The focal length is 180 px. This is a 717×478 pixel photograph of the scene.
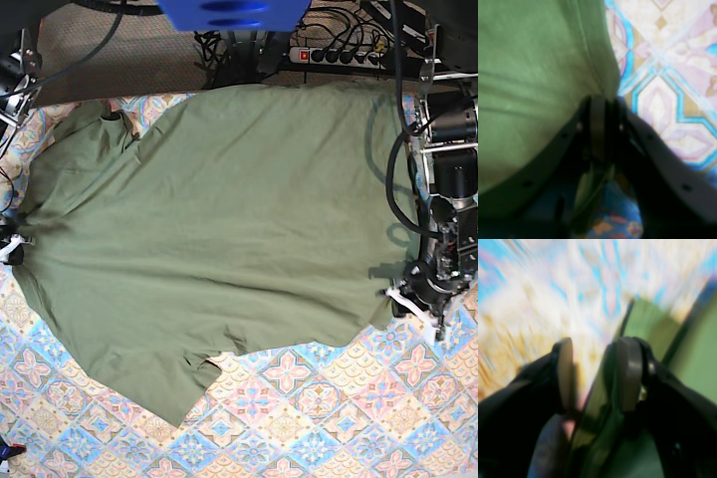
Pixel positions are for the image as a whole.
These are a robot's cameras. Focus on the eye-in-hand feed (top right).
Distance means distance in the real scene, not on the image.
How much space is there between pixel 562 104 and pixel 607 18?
0.07 meters

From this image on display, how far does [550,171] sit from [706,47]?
0.13 m

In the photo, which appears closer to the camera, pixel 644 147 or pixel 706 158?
pixel 644 147

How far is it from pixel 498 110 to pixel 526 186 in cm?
9.8

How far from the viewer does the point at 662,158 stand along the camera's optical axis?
0.07m

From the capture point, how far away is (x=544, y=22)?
0.13 m

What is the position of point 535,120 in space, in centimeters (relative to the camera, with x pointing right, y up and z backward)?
(-4.6, 0.0, -13.7)

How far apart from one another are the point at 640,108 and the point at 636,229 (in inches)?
3.60

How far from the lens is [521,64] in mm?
134

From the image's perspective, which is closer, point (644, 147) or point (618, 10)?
point (644, 147)

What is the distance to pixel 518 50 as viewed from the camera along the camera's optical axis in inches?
5.24

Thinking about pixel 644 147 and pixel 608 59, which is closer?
pixel 644 147

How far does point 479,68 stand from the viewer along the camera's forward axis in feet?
0.45

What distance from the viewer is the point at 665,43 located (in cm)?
12.5

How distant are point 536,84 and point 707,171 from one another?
0.14 m

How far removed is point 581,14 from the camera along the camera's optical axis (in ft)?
0.41

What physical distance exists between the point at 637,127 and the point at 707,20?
9.7cm

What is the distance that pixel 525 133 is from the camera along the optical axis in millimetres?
139

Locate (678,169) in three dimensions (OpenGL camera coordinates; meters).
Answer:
(0.029, -0.018, -0.064)

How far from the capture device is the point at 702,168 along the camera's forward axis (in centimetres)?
12.6

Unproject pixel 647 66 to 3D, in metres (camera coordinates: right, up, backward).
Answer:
(0.036, 0.037, -0.128)
